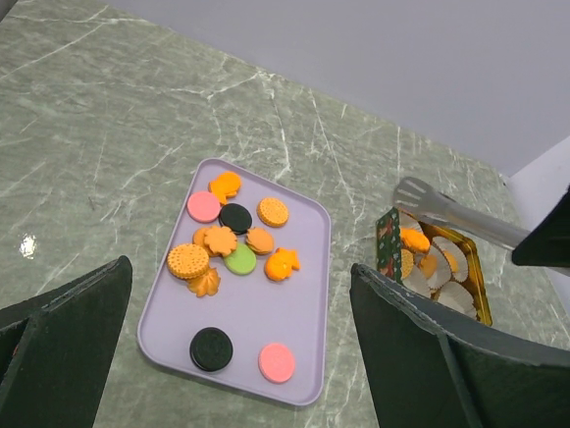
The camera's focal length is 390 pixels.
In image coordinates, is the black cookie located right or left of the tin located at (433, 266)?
left
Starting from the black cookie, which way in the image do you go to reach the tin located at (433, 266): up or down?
up
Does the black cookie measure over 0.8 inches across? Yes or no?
yes
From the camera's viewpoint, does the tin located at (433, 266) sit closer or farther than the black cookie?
farther
